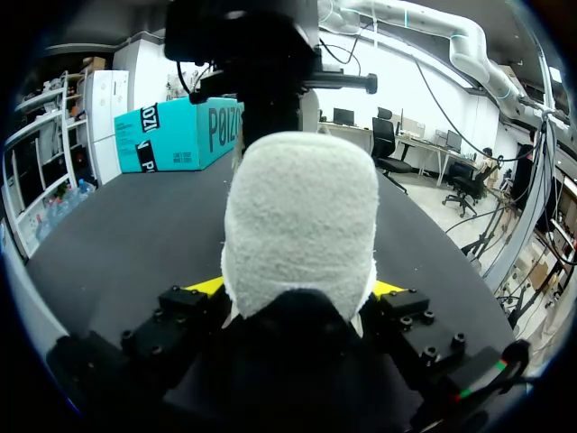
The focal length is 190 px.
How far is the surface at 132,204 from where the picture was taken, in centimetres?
22.8 centimetres
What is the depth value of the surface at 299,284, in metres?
0.062 metres
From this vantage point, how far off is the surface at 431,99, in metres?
2.572 metres
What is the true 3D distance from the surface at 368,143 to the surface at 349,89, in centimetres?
101.3 centimetres
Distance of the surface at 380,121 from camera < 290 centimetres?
Yes
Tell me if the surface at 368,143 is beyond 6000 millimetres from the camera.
No
